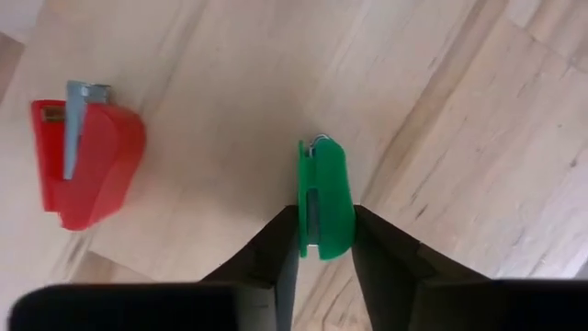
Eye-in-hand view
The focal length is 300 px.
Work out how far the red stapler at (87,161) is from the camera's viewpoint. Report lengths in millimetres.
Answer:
roughly 91mm
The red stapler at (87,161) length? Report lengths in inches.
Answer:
roughly 1.8in
